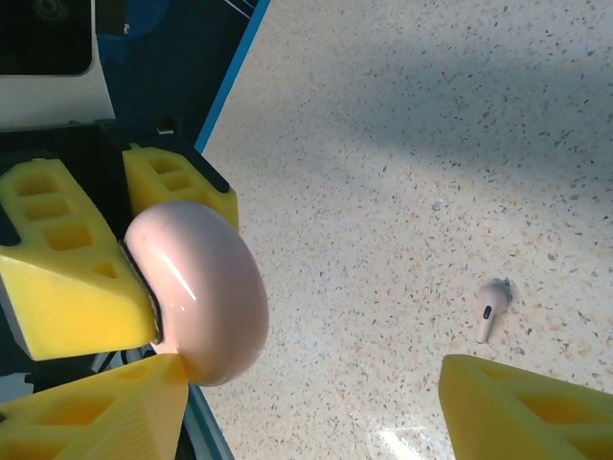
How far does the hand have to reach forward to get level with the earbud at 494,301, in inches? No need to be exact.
about 4 in
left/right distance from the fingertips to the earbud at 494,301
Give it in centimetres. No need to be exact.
right: 10 cm
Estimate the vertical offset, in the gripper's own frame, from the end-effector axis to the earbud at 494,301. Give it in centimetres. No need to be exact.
down: 5 cm
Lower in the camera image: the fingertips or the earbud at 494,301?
the fingertips
